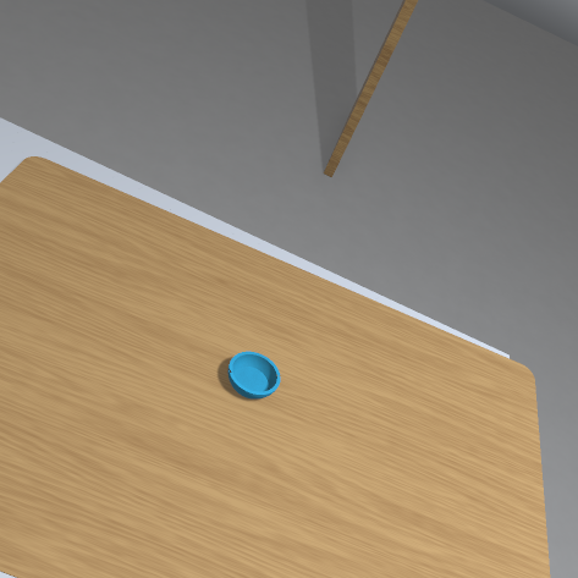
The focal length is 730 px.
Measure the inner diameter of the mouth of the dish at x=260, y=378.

4.5 cm

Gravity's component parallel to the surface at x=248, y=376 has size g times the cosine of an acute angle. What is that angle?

90°

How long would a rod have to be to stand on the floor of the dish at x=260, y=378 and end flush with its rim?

1.3 cm

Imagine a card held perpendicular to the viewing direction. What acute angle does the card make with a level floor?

50°

